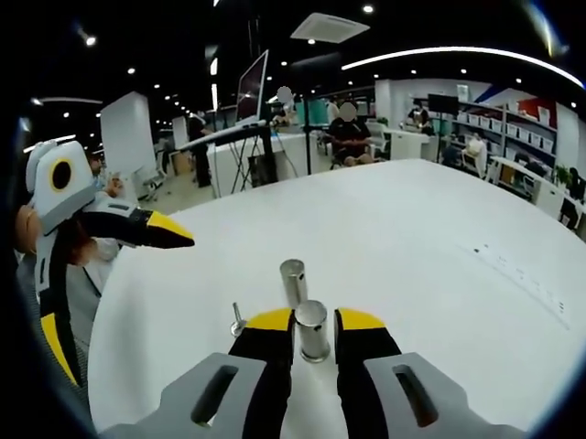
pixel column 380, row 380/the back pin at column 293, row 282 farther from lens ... The back pin at column 293, row 282.
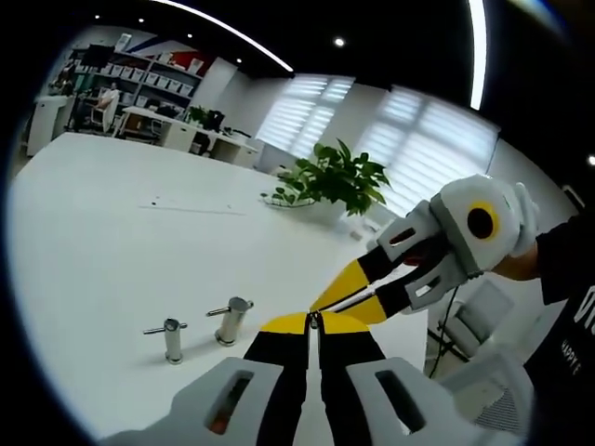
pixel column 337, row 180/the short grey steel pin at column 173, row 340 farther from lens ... Pixel column 337, row 180.
